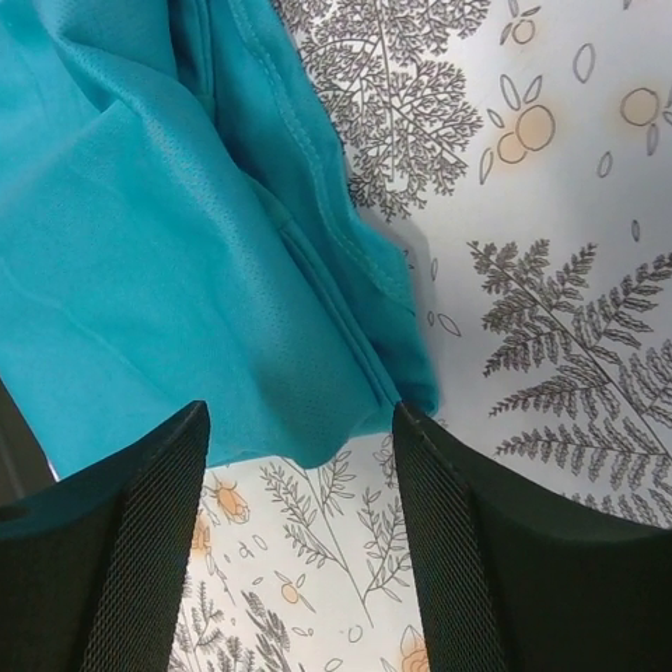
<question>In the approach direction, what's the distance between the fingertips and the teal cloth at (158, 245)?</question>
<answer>59 millimeters.</answer>
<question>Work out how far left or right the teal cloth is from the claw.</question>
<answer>Left 47 millimeters.</answer>
